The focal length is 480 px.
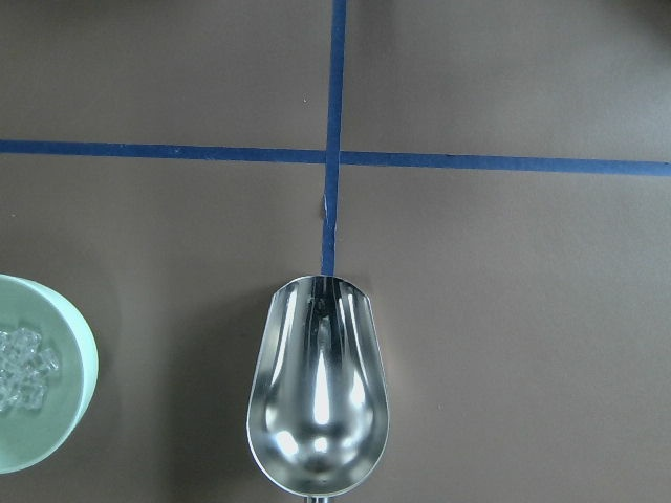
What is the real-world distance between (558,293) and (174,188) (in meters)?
0.30

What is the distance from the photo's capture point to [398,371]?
37.1cm

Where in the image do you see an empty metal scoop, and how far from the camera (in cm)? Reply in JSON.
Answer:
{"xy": [317, 398], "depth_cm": 34.3}

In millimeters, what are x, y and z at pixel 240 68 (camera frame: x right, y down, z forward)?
(-73, -137, 366)

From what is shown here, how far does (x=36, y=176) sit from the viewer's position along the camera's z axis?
1.226 feet

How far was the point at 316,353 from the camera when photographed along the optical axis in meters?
0.35

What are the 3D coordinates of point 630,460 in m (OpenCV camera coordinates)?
(0.223, 0.160, 0.366)

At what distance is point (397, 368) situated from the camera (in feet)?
1.22

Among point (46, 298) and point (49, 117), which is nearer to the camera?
point (46, 298)

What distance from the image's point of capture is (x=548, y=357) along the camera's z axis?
36.6 centimetres

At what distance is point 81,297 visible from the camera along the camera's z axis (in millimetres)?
376

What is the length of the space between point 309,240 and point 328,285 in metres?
0.04

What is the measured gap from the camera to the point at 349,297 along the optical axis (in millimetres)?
358

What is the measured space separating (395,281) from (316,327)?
7.0 cm

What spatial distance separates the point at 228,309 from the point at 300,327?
6.2 centimetres

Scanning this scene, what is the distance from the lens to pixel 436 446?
37.0 centimetres
